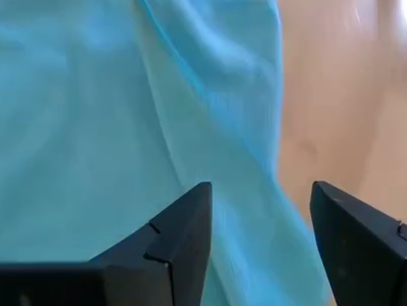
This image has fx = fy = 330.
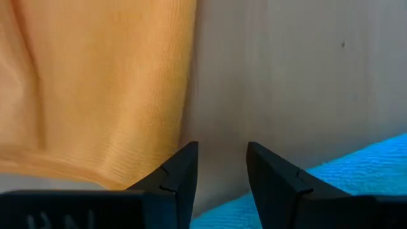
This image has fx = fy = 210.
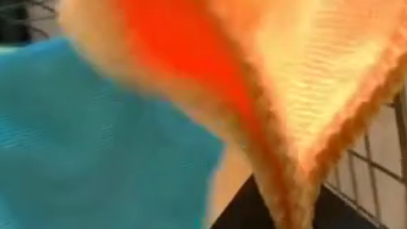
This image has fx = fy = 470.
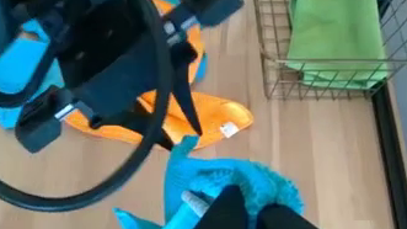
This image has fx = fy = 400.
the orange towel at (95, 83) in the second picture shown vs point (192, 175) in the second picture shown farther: orange towel at (95, 83) in the second picture shown
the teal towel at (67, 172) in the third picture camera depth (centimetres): 22.9
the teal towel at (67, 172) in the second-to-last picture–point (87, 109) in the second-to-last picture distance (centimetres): 3.2
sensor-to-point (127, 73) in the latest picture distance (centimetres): 23.8
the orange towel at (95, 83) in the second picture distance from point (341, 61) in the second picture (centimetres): 13.4
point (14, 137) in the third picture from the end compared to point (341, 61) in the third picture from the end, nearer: point (341, 61) in the third picture from the end
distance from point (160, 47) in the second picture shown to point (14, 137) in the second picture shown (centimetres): 11.1
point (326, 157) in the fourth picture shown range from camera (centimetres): 57.6
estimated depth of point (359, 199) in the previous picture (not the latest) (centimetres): 29.0
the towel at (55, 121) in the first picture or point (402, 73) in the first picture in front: towel at (55, 121) in the first picture
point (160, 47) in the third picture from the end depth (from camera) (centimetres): 10.8
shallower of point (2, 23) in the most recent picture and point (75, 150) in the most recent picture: point (2, 23) in the most recent picture
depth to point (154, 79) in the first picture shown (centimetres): 25.8
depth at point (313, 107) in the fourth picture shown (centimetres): 61.8
